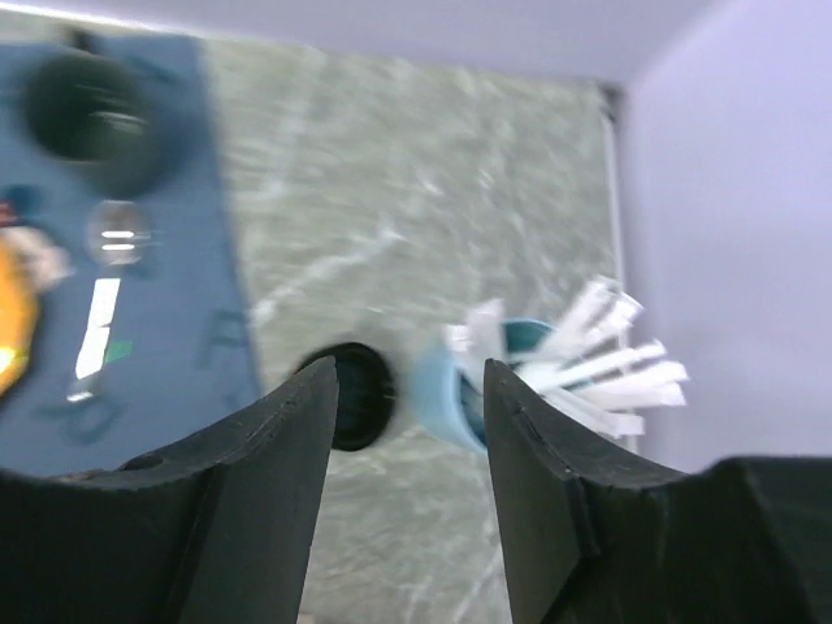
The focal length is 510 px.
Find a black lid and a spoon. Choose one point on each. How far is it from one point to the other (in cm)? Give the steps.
Black lid: at (365, 376), depth ≈ 44.6 cm
Spoon: at (117, 230), depth ≈ 44.5 cm
Offset in the image plane ≈ 25.3 cm
Depth offset = 44.6 - 44.5 = 0.1 cm
Straight-line distance = sqrt(offset in the image plane^2 + depth offset^2) = sqrt(25.3^2 + 0.1^2) = 25.3 cm
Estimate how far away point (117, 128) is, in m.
0.445
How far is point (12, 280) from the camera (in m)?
0.413
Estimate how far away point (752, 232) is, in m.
0.439
